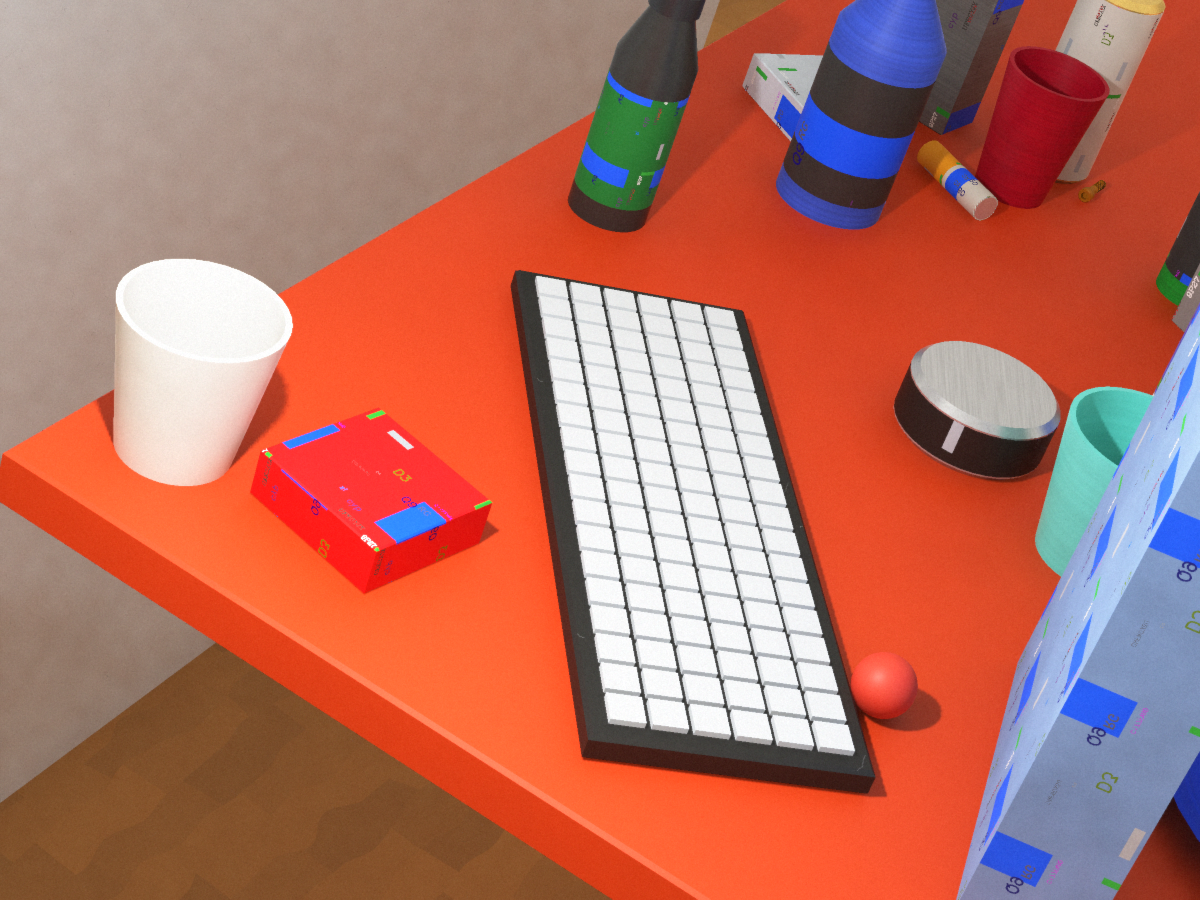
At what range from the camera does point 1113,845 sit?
3.183 feet

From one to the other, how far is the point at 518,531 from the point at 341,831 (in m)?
1.123

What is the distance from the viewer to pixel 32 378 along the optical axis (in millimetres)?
1782

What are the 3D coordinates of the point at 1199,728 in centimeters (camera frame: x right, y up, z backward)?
(23.0, -10.7, -93.1)

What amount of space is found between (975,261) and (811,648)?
17.81 inches

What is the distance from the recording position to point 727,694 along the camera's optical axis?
3.475 ft

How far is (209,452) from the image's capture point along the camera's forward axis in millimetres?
1082

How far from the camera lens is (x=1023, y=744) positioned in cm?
101.4

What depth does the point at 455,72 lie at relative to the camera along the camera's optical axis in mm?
2155

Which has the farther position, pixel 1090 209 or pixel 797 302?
pixel 1090 209

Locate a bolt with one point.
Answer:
(1091, 191)

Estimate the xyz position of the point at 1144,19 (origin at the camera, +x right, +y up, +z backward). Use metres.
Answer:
(0.343, 0.271, -1.530)

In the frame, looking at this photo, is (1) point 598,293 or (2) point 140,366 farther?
(1) point 598,293

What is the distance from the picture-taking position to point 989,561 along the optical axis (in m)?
1.227

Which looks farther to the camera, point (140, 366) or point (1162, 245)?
point (1162, 245)

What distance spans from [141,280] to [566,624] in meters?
0.243

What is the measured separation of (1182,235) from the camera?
1501 millimetres

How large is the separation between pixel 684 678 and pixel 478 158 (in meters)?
1.307

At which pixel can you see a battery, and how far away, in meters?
[957,180], 1.530 meters
